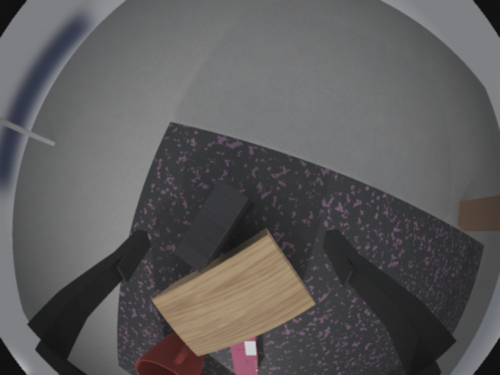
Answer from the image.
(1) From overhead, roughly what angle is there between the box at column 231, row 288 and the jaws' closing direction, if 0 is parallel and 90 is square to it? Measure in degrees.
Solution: about 33 degrees
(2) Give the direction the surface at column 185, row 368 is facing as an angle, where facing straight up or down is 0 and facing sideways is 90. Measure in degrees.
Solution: about 88 degrees
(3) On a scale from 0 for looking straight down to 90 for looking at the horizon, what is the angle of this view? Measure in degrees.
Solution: about 9 degrees
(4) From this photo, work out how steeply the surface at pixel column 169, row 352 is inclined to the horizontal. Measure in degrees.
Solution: about 87 degrees
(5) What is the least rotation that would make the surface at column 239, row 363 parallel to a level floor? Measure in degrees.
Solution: about 0 degrees
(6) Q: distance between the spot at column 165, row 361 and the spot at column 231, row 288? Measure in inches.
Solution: about 6.2 inches
